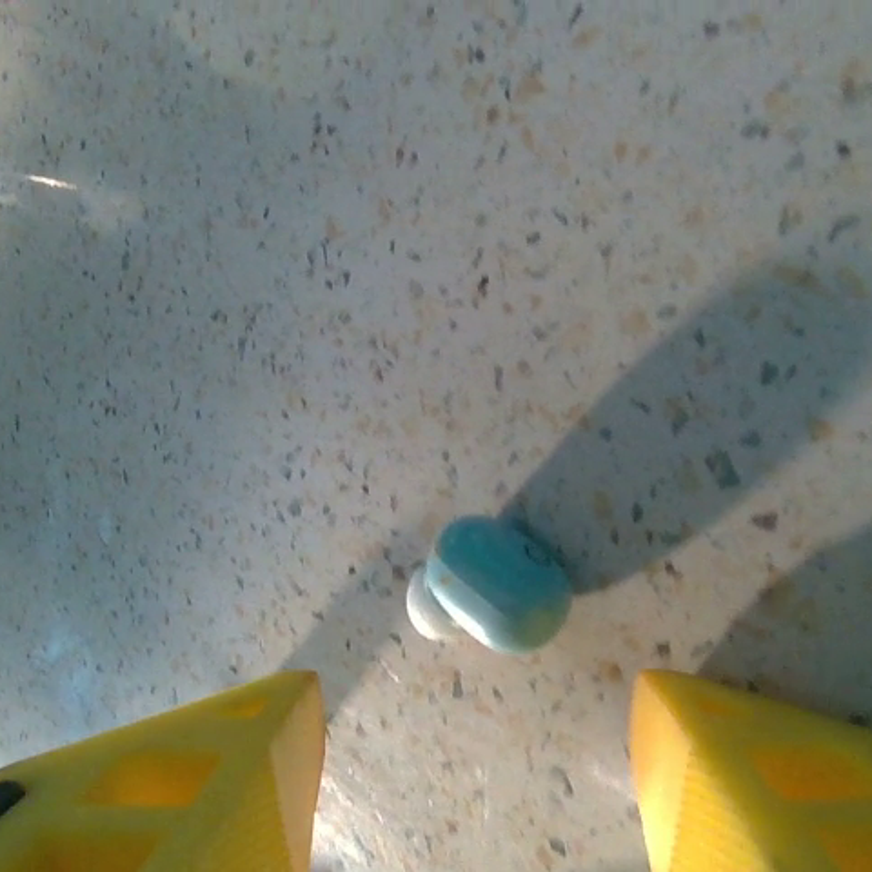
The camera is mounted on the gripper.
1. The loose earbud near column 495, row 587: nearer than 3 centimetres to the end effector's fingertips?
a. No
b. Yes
b
